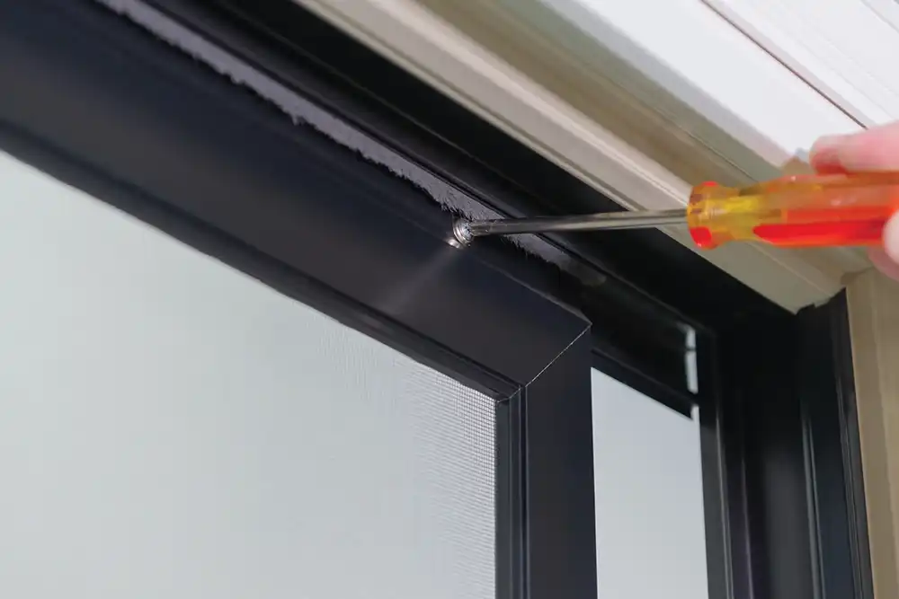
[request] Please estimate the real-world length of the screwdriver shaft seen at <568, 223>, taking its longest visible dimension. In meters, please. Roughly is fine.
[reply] approximately 0.10 m
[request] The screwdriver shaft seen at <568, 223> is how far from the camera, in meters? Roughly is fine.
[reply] approximately 0.56 m
